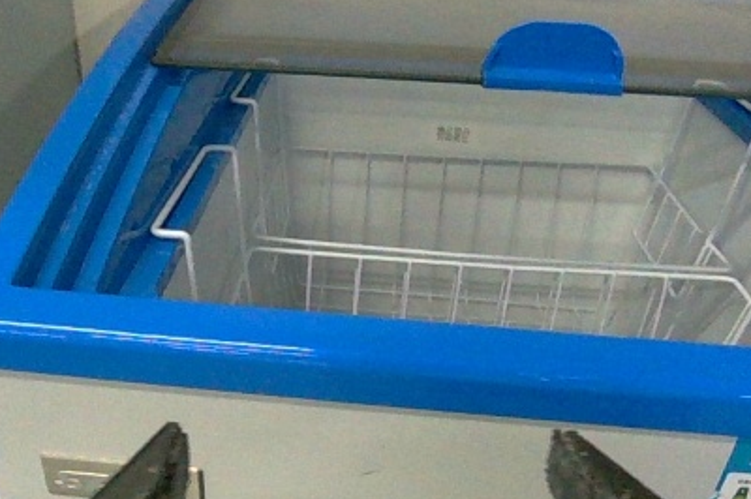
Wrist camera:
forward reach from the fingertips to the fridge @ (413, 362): 150 millimeters.
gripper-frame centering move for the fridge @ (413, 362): Right 34 millimeters / down 91 millimeters.
